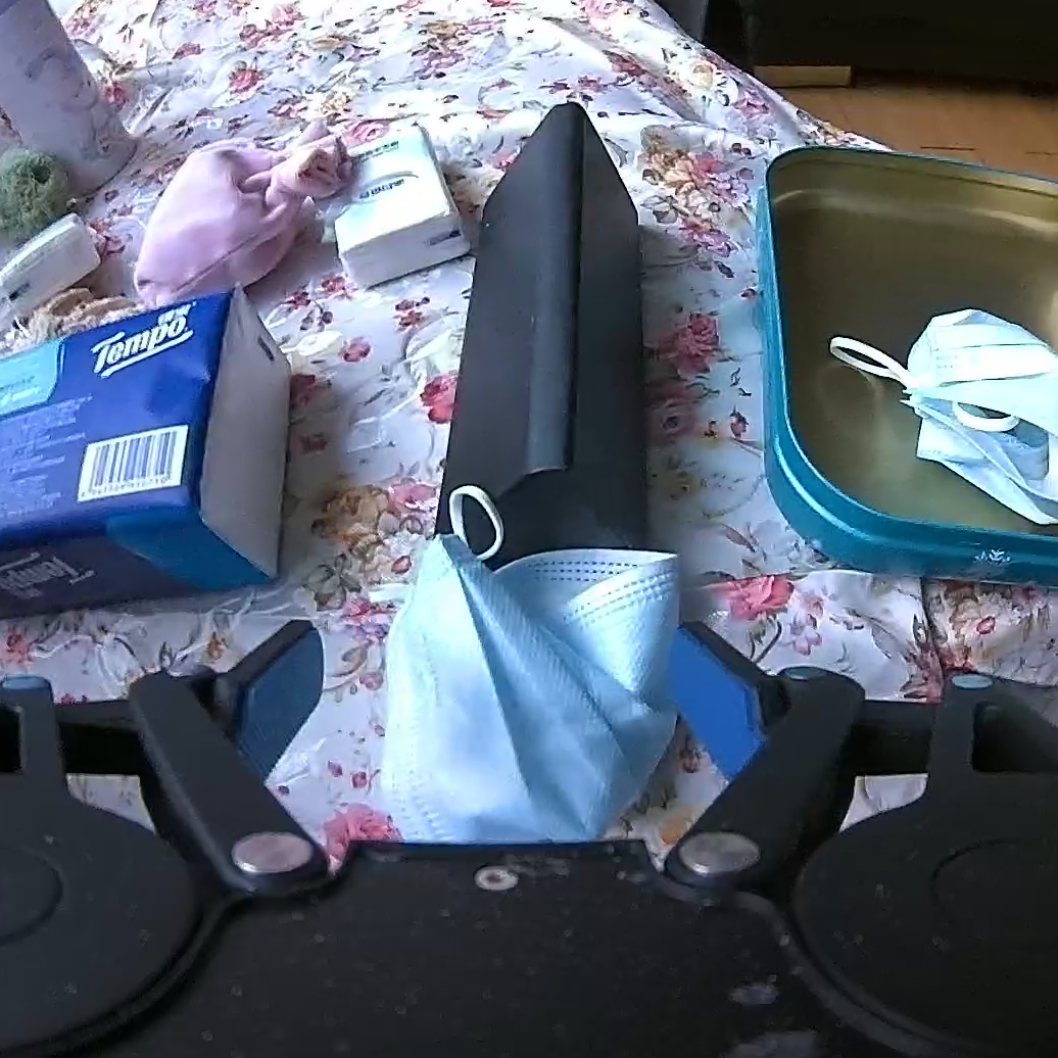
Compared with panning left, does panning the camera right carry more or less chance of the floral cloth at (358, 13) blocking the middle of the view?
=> less
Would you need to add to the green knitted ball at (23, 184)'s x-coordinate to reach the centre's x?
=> yes
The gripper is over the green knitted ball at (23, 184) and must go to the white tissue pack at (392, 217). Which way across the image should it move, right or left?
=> right
